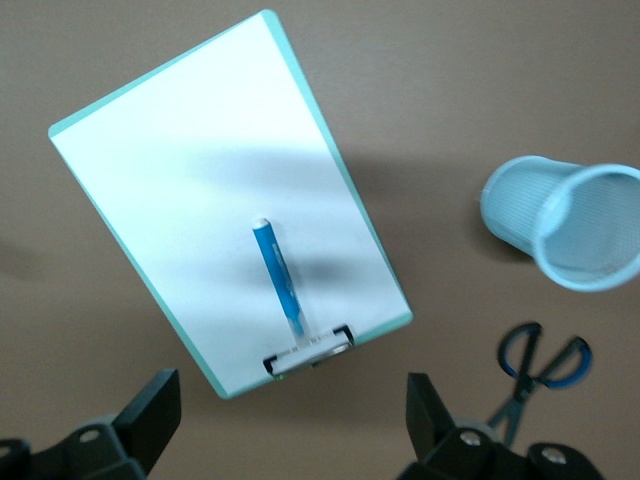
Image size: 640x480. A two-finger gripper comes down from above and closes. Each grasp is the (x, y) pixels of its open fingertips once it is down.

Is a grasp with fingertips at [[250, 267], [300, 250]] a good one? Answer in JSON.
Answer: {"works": true}

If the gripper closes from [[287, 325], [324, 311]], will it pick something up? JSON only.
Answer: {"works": false, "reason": "slips"}

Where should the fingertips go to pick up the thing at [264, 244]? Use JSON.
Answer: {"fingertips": [[264, 284], [301, 273]]}

